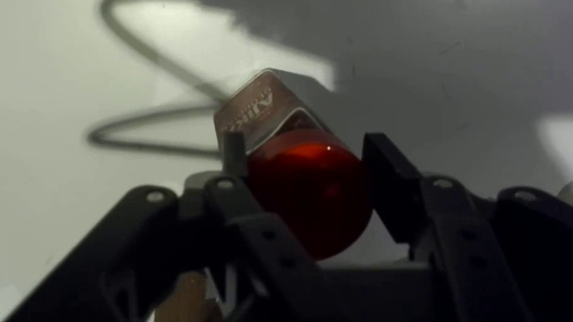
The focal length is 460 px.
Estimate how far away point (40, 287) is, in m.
0.089
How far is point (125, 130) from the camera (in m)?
0.267
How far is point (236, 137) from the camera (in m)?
0.157
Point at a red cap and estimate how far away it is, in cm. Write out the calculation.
Location: (308, 179)
Edges: (267, 140), (361, 233)
Apparent size = √((361 - 267)² + (233 - 140)²) = 132 px
Physical size ≈ 4.4 cm
Depth = focal length · physical size / apparent size = 460 · 4.4 / 132 = 15.3 cm
